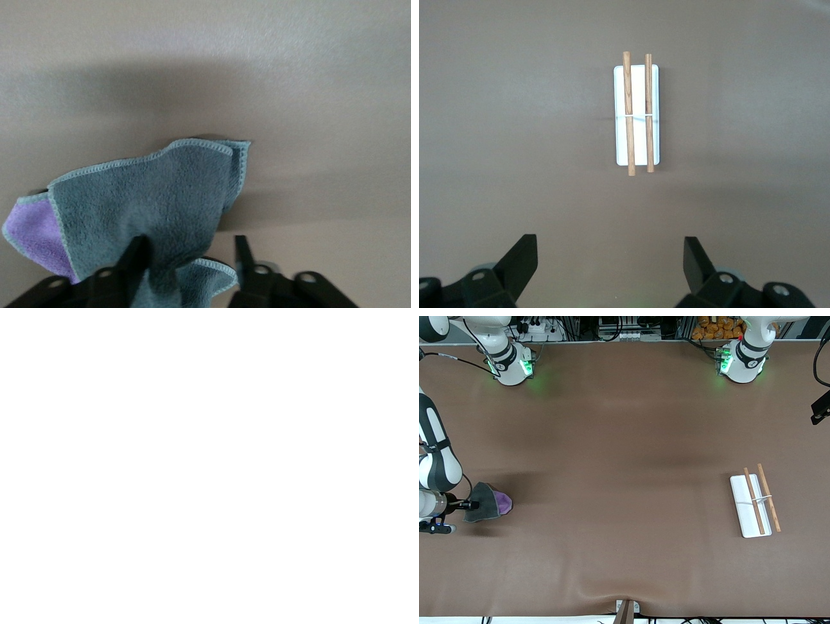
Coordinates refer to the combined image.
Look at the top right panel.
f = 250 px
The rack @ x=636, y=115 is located 410 mm from the end effector's fingertips.
